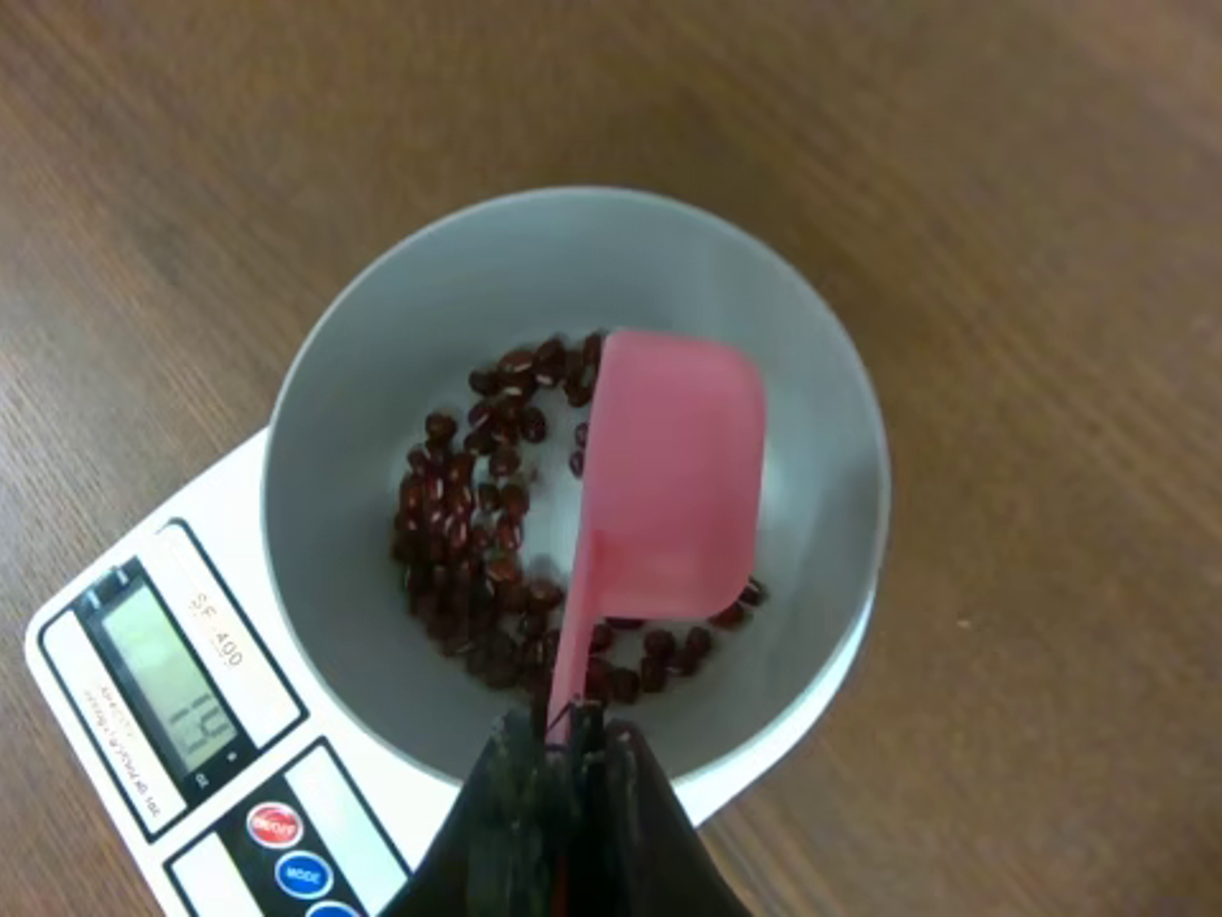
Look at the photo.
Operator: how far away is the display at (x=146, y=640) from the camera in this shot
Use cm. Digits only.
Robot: 22.4
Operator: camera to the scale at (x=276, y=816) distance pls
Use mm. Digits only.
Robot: 210
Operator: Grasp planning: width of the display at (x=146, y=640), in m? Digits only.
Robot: 0.017
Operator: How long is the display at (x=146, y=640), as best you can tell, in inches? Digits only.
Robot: 2.0
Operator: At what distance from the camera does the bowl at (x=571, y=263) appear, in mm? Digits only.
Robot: 187
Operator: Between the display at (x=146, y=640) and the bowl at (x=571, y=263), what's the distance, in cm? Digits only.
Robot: 15.4
